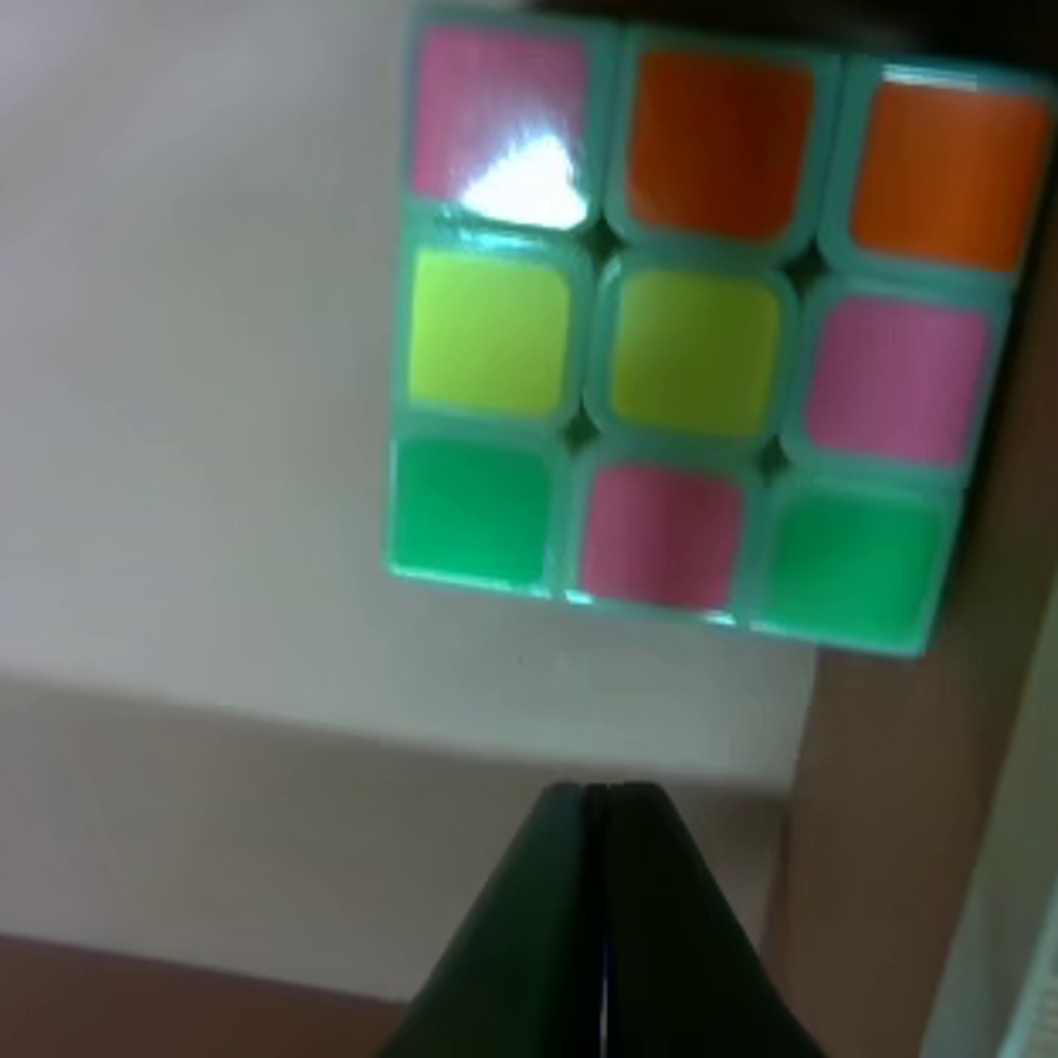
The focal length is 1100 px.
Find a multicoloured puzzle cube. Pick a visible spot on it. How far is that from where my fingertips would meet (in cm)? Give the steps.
Where the fingertips would meet: pixel (584, 847), depth ≈ 9.5 cm
Multicoloured puzzle cube: pixel (720, 211), depth ≈ 9.8 cm
Forward = object depth − fingertip depth = 9.8 − 9.5 = 0.3 cm
Right of the fingertips ≈ 1.2 cm
Down from the fingertips ≈ -5.5 cm
Total distance = √(forward² + right² + down²) = √(0.3² + 1.2² + (-5.5)²) = 5.6 cm
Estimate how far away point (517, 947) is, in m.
0.064
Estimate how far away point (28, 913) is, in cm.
21.0
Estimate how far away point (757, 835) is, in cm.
18.7
